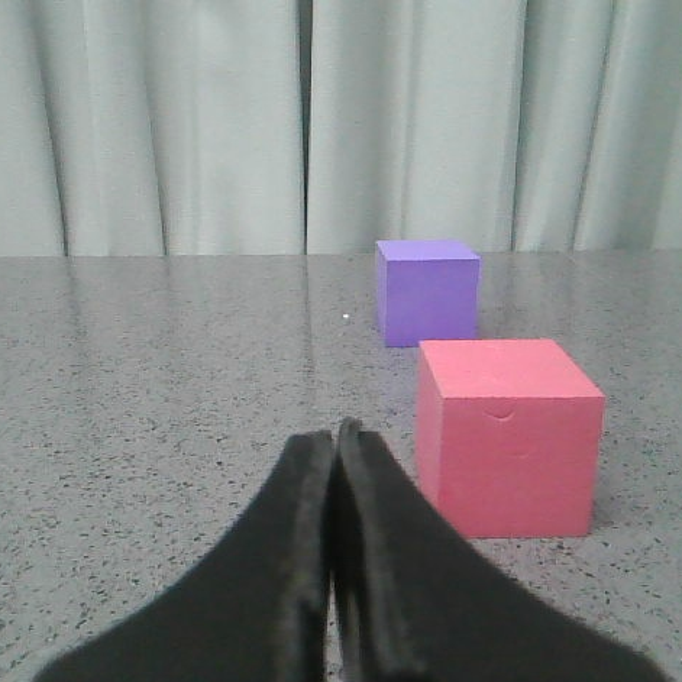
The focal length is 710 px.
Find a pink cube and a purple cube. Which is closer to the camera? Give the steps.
Pink cube: at (510, 411), depth ≈ 25.9 cm
Purple cube: at (426, 278), depth ≈ 45.7 cm
Comparison: 25.9 < 45.7
Answer: pink cube
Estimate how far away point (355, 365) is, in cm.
44.4
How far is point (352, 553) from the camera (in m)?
0.093
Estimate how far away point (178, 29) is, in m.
0.667
